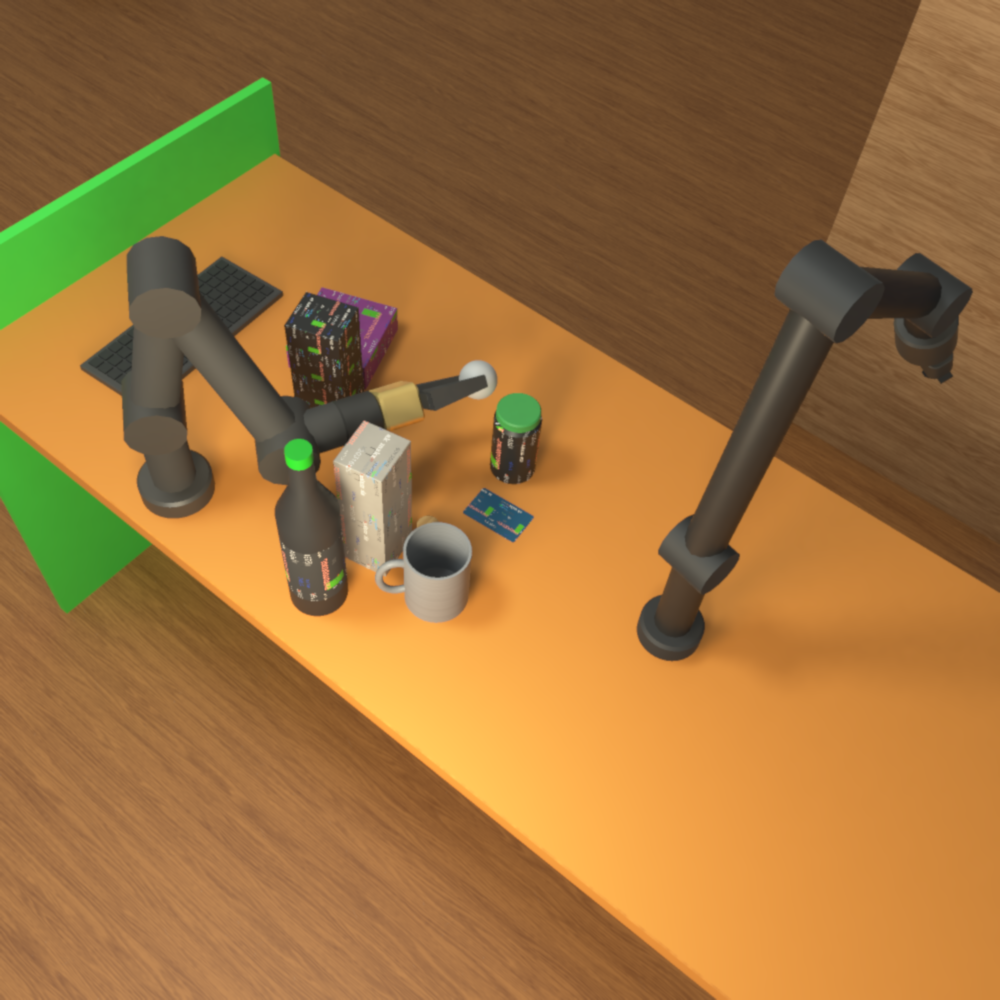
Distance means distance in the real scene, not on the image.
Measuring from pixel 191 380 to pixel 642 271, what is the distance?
1564 mm

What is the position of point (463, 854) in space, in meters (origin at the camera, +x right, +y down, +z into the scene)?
(-0.066, 0.638, 1.966)

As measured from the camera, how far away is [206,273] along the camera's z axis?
5.683ft

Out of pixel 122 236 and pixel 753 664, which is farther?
pixel 122 236

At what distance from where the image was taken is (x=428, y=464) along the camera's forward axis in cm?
156.1

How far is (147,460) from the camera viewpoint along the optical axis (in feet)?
4.656

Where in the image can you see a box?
[374, 495]

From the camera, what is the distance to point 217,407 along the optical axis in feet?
5.244

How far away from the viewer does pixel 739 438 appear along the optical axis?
1104mm

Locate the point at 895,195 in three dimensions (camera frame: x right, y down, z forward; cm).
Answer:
(74.2, -57.2, 204.9)

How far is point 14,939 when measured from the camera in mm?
1839

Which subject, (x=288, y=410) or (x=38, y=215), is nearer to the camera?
(x=288, y=410)

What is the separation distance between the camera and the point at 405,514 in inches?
55.73

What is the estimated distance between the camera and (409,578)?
1356 millimetres

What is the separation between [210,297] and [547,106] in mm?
1883

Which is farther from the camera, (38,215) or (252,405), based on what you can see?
(38,215)

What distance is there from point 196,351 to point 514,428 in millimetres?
425

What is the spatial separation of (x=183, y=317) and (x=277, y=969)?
1177 millimetres
